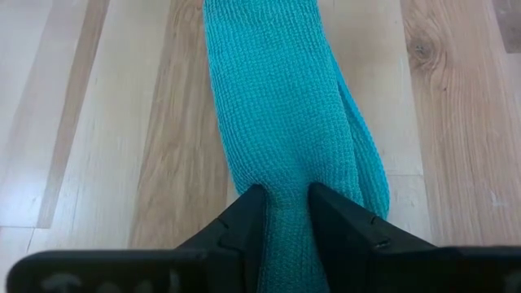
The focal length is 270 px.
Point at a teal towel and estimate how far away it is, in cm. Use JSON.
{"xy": [297, 142], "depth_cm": 11.5}
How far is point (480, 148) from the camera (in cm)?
11.3
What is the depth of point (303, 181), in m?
0.11
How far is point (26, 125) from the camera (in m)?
0.14
